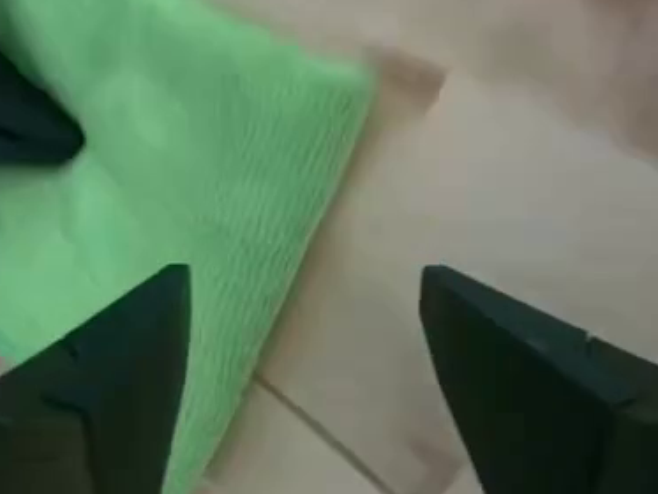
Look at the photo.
Question: Is the green towel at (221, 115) less than 9.7 centimeters from the gripper's fingertips? Answer yes or no.
Answer: Yes.

